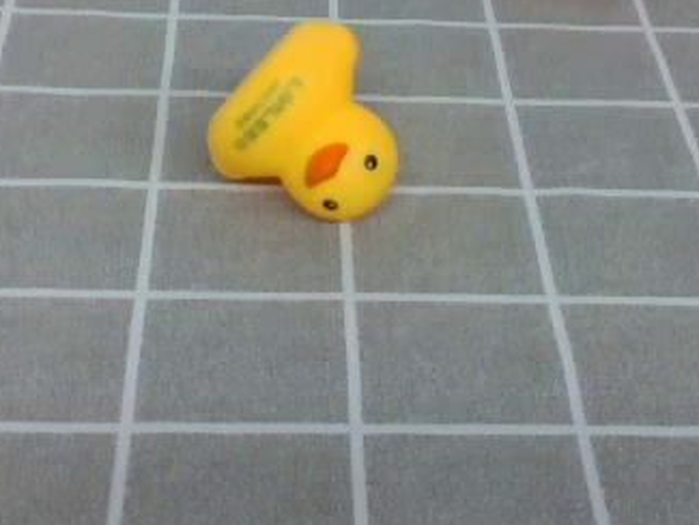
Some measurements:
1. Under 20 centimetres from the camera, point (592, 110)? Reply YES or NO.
NO.
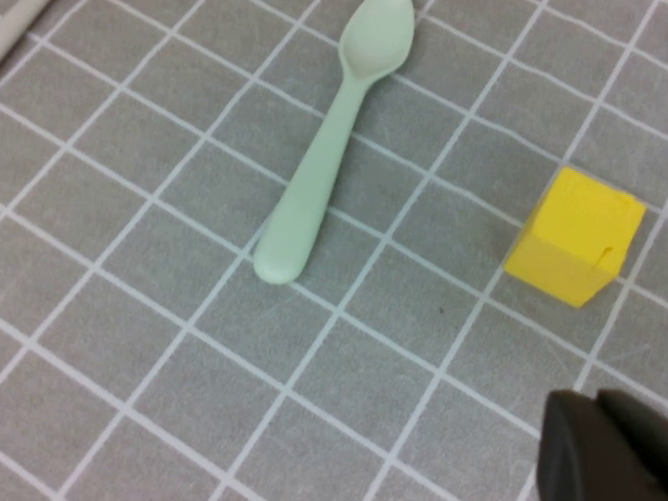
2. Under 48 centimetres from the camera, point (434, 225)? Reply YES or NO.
YES.
